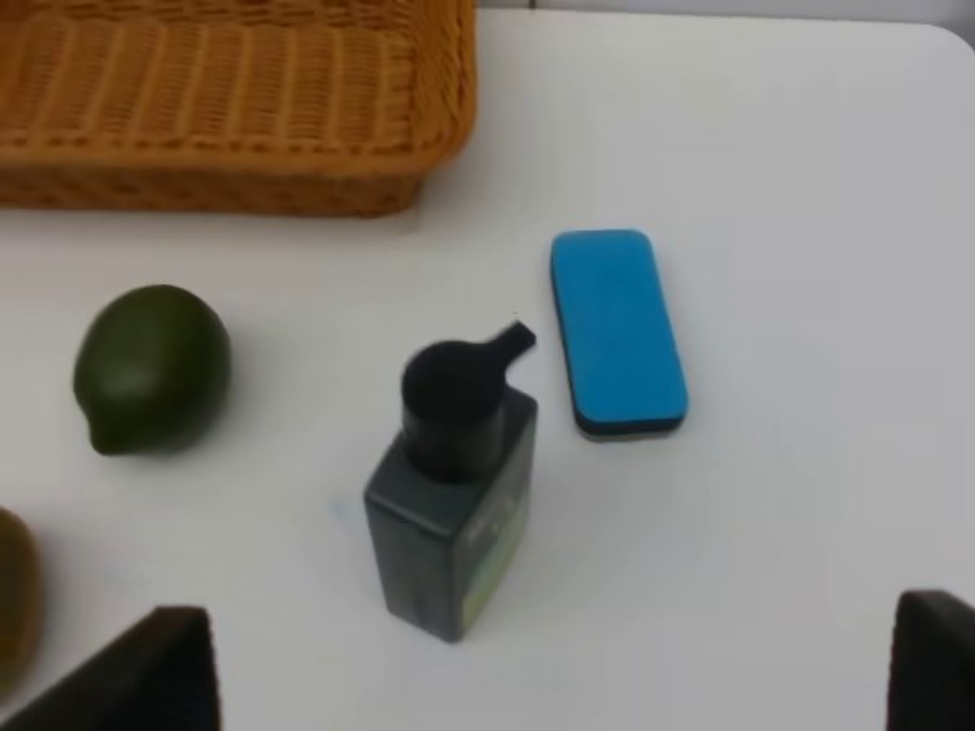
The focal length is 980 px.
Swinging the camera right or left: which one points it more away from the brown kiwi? Right.
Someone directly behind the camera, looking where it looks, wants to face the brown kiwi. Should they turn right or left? Left.
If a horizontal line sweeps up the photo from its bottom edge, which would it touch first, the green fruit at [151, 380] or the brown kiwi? The brown kiwi.
